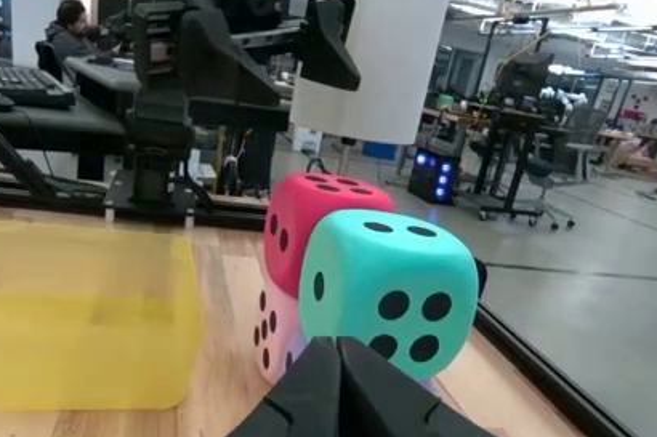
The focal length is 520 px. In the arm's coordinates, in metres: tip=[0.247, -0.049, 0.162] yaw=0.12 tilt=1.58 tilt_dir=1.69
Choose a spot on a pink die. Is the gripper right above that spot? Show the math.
Pink die: pixel (276, 333)
Where the gripper would land: below the image
Gap right in the image: about 0.001 m
Gap up in the image: about 0.243 m
Image right, in the arm's axes = (cos(yaw), sin(yaw)) = (cos(0.12), sin(0.12)) = (0.993, 0.120)
Image up, in the arm's axes = (-sin(yaw), cos(yaw)) = (-0.120, 0.993)
Move = gap right * image right + gap up * image up = 0.001 * (0.993, 0.120) + 0.243 * (-0.120, 0.993) = (-0.028, 0.241) m
New position = tip + move = (0.247, -0.049) + (-0.028, 0.241) = (0.219, 0.192) m
Length of the move = sqrt((-0.028)^2 + 0.241^2) = 0.243 m
Lined up (within 0.02 m)? 0.243 >= 0.02, so no
